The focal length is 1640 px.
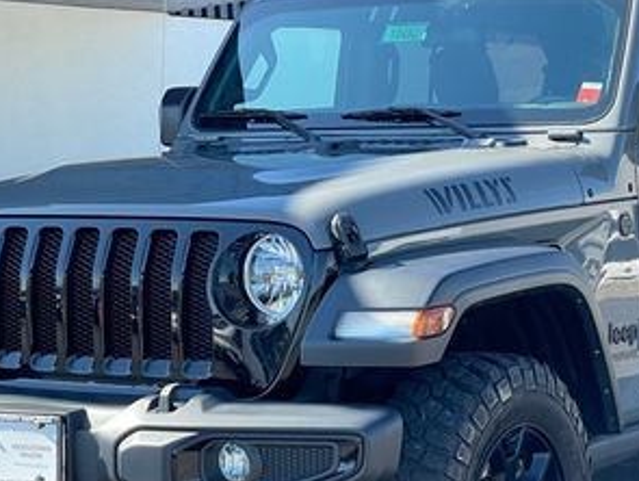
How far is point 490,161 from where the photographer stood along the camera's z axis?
4.65m

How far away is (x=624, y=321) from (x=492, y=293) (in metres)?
0.89

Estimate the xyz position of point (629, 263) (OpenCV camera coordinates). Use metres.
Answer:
(0.95, 0.07, 4.95)

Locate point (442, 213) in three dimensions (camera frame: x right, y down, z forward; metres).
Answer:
(0.33, -0.07, 4.35)

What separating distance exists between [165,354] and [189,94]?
1920 millimetres

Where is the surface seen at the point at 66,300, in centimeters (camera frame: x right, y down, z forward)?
(-66, 16, 435)

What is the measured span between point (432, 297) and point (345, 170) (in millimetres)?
635

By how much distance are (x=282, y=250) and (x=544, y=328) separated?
1.07 meters

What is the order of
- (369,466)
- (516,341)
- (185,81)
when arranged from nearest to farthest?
(369,466) < (516,341) < (185,81)

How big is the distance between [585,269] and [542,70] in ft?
2.60

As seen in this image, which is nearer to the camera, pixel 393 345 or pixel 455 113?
pixel 393 345

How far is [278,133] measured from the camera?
5370 mm

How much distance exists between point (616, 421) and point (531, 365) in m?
0.61

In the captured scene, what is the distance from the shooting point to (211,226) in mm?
4159

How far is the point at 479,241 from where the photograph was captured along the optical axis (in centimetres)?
444

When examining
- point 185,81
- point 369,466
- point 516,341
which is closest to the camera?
point 369,466

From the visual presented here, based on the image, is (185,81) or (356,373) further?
(185,81)

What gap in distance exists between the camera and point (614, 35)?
5.22 m

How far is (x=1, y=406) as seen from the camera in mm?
4210

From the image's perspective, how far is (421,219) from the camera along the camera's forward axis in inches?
169

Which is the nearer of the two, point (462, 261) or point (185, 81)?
point (462, 261)

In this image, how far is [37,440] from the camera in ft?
13.5

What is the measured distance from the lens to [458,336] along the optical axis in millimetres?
4600
